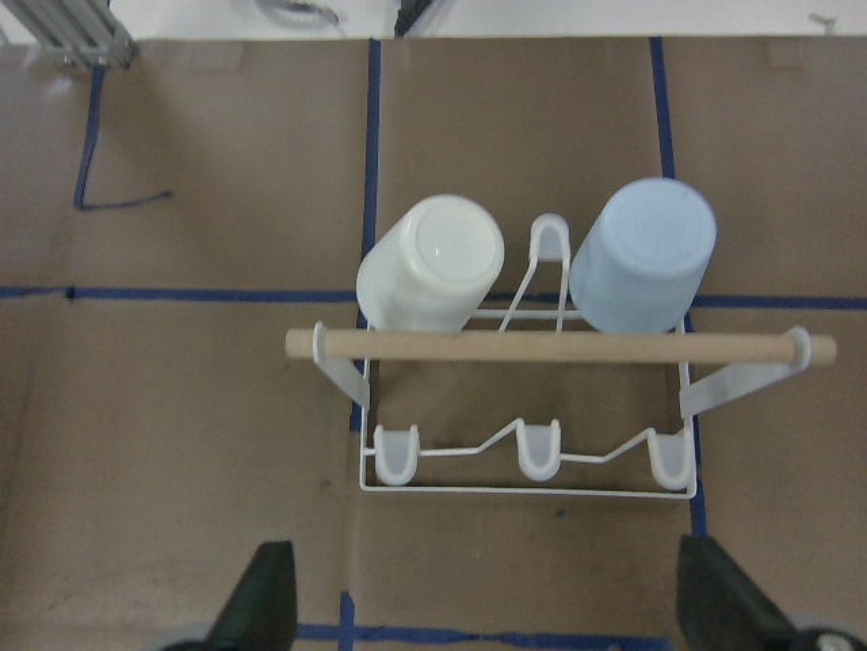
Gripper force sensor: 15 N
Is the gripper lined up with the white cup at pixel (430, 265) to within 3.6 cm? Write 1 for yes and 0 for no.

0

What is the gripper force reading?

The gripper force sensor reads 15 N.

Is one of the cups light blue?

Yes, one is.

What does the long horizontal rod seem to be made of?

Wood

If the gripper moves 30 cm in the direction it points, is it still short of the wooden dowel at pixel (542, 346), or not? Write 1 for yes and 0 for no.

0

Align with the wooden dowel at pixel (542, 346): left or right?

right

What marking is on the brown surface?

Strips of blue tape form a grid of lines on it.

